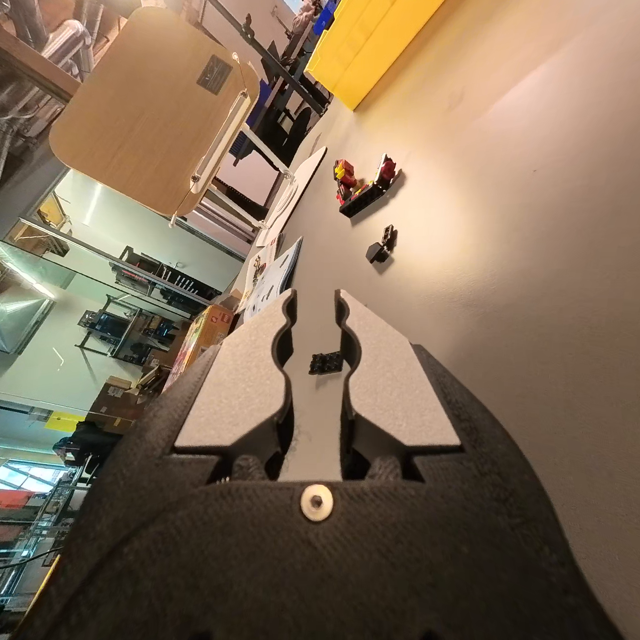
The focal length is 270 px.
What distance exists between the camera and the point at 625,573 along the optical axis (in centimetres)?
7.0

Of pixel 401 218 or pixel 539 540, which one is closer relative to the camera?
pixel 539 540

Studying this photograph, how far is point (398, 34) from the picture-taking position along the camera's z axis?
0.401 meters

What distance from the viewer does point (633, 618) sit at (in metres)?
0.066

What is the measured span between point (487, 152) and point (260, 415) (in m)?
0.214

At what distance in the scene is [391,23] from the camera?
0.391 meters

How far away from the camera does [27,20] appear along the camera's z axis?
223.0 cm

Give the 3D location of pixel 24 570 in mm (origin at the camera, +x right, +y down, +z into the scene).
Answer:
(-3106, 2630, 2819)

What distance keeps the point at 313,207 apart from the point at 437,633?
45.0 centimetres

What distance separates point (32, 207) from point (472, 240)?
4.506 meters

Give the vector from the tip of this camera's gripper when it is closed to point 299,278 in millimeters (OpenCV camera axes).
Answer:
(-26, -38, 188)

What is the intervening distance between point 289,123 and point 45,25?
2332mm

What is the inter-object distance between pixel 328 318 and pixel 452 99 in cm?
22.6

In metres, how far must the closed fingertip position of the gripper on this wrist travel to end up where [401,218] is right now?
0.118

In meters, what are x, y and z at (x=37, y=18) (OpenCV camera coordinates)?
(-2.386, -2.543, 2.267)

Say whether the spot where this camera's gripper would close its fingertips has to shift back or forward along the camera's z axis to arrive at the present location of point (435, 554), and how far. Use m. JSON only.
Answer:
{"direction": "back", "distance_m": 0.108}

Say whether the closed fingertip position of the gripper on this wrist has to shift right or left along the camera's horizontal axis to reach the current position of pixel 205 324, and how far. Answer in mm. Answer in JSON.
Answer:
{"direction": "left", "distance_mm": 195}

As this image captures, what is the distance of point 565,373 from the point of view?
0.097 meters

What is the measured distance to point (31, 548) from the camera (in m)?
2.957

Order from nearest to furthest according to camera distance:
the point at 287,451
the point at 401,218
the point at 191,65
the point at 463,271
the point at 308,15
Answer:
1. the point at 463,271
2. the point at 287,451
3. the point at 401,218
4. the point at 191,65
5. the point at 308,15

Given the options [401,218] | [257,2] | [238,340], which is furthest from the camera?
[257,2]

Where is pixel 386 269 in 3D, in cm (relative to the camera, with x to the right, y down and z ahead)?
(5.1, -3.9, 20.7)

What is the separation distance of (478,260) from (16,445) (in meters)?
7.026

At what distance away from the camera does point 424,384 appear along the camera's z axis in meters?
0.080

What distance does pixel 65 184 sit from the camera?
3.722m

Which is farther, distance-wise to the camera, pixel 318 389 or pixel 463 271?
pixel 318 389

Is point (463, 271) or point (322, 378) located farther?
point (322, 378)
